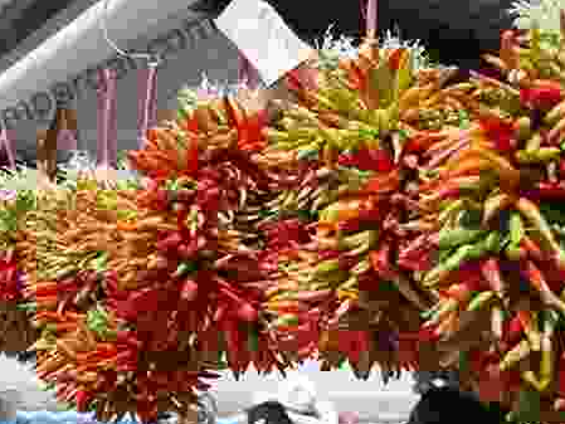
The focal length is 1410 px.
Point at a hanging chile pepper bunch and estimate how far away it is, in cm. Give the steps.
Position in the image: (358, 198)
Opposite edges: (335, 366), (373, 44)
Size in the image = sqrt((373 - 335)^2 + (366 - 44)^2) = 324 px
True size: about 41.5 cm
Depth = focal length * true size / size in the image = 1410 * 41.5 / 324 = 180.6 cm
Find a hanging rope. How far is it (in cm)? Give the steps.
Position in the image: (106, 117)
Opposite edges: (106, 164), (107, 68)
Size in the image = sqrt((107 - 106)^2 + (164 - 68)^2) = 96 px
True size: about 19.5 cm
Depth = focal length * true size / size in the image = 1410 * 19.5 / 96 = 286.4 cm
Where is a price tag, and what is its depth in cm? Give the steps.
Position in the image: (262, 37)
Opposite edges: (229, 3), (293, 68)
Size in the image = sqrt((293 - 229)^2 + (68 - 3)^2) = 91 px
True size: about 14.1 cm
Depth = focal length * true size / size in the image = 1410 * 14.1 / 91 = 218.5 cm
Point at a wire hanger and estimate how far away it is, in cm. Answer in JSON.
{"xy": [105, 19], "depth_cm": 272.4}
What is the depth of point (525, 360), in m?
1.582
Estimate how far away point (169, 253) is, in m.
2.017
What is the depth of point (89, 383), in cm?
222.0
